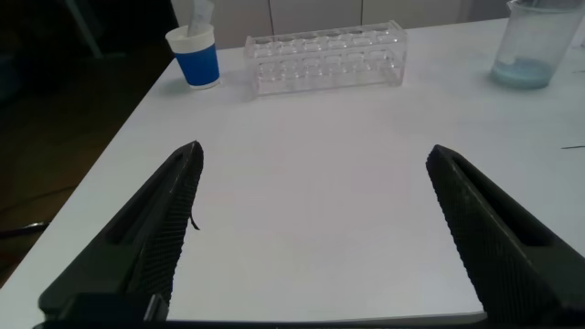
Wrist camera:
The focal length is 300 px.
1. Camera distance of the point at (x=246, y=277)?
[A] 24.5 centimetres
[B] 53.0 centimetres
A
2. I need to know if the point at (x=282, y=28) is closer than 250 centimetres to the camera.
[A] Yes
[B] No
A
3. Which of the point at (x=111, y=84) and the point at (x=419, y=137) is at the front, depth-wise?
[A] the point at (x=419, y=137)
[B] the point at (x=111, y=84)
A
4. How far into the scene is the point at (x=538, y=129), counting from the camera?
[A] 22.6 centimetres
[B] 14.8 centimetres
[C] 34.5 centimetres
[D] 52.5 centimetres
C
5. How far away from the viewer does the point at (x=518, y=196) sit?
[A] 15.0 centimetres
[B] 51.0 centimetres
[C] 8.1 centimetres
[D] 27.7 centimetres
D
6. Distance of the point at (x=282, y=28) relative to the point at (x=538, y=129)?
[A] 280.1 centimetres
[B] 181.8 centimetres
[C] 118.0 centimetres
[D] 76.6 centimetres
C
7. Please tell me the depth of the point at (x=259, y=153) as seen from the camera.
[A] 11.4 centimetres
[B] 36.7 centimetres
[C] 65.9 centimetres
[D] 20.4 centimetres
B
